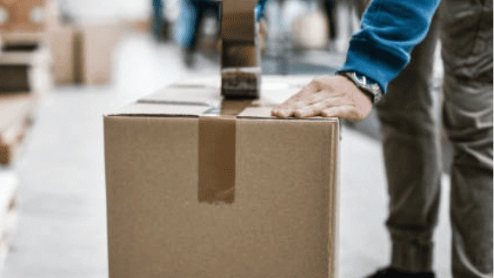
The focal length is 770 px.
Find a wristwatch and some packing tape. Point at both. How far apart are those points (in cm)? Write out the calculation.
Wristwatch: pixel (365, 84), depth ≈ 103.6 cm
Packing tape: pixel (219, 152), depth ≈ 101.9 cm
Gap in the image plane ≈ 21.8 cm
Depth gap = 103.6 - 101.9 = 1.7 cm
Total distance = √(gap in the image plane² + depth gap²) = √(21.8² + 1.7²) = 21.9 cm
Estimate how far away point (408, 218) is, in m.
1.251
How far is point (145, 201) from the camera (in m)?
1.040
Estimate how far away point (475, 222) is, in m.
1.165
